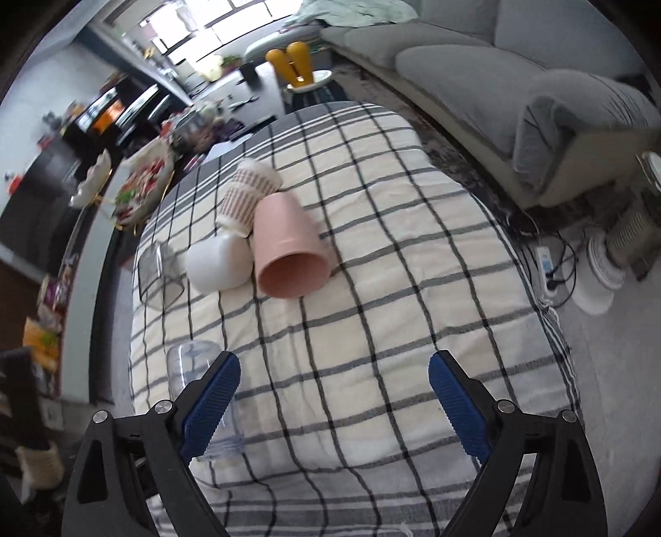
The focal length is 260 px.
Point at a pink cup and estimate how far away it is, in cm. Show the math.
Pixel: (292, 267)
Opposite edges: (254, 254), (318, 236)
Size in pixels = sqrt((318 - 254)^2 + (254 - 236)^2) = 66 px
True size ≈ 6.2 cm
Depth = focal length * true size / size in pixels = 260 * 6.2 / 66 = 24.4 cm
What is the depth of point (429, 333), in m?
0.218
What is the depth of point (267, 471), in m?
0.207
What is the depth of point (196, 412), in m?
0.069
